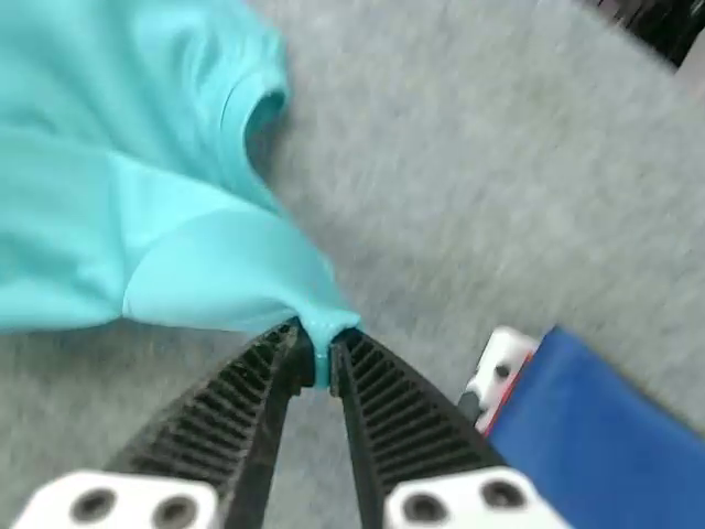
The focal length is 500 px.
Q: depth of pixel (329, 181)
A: Roughly 275 mm
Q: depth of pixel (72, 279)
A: Roughly 199 mm
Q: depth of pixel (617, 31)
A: Roughly 308 mm
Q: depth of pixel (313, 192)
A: Roughly 273 mm
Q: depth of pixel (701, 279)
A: Roughly 305 mm
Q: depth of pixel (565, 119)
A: Roughly 299 mm
